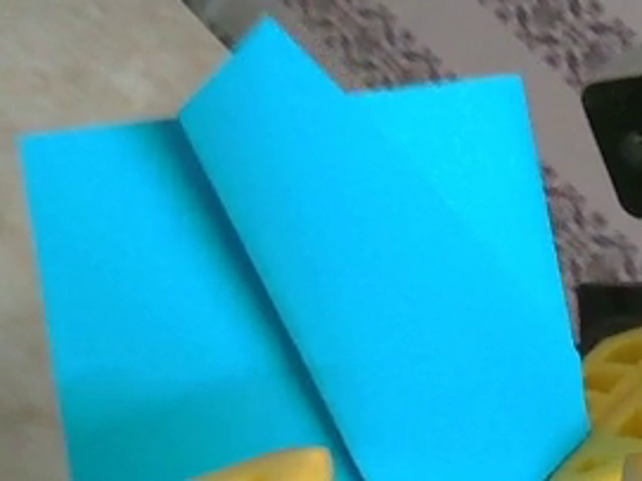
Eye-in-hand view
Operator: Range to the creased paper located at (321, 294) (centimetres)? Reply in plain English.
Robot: The camera sees the creased paper located at (321, 294) at a depth of 14 cm.
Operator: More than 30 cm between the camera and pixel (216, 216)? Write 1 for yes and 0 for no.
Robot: 0
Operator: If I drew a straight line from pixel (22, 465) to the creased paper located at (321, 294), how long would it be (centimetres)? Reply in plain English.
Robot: The creased paper located at (321, 294) lies at a distance from pixel (22, 465) of about 35 cm.
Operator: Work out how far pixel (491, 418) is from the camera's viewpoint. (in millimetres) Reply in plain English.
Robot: Looking through the camera, pixel (491, 418) is about 163 mm away.
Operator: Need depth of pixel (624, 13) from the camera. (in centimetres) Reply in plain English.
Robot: Measured from the camera, pixel (624, 13) is 71 cm away.
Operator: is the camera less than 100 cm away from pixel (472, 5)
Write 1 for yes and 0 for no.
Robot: 1
